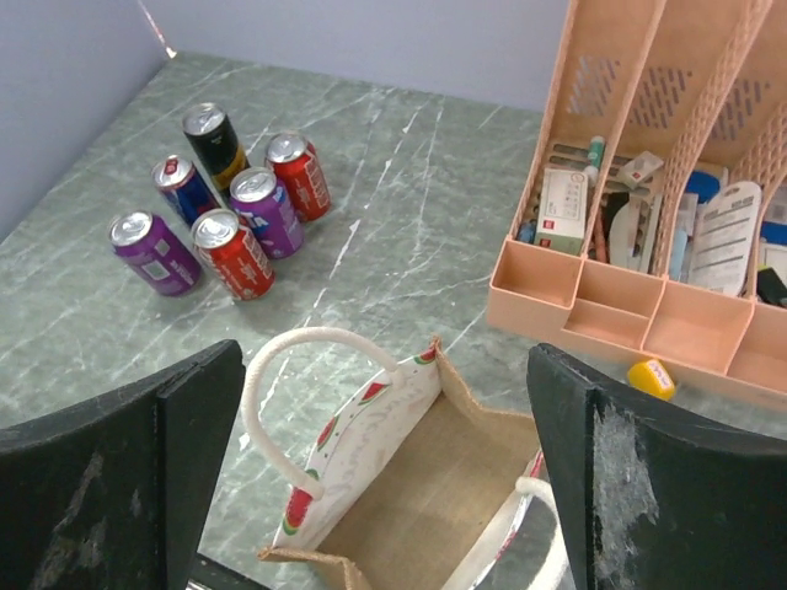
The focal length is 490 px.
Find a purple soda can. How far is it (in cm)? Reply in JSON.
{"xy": [143, 240], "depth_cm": 53.6}
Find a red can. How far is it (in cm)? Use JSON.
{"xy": [228, 246], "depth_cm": 52.1}
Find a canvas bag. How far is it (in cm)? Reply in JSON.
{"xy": [411, 497], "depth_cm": 47.8}
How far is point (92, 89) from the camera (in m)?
0.811
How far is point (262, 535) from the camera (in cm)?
47.8
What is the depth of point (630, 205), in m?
0.599
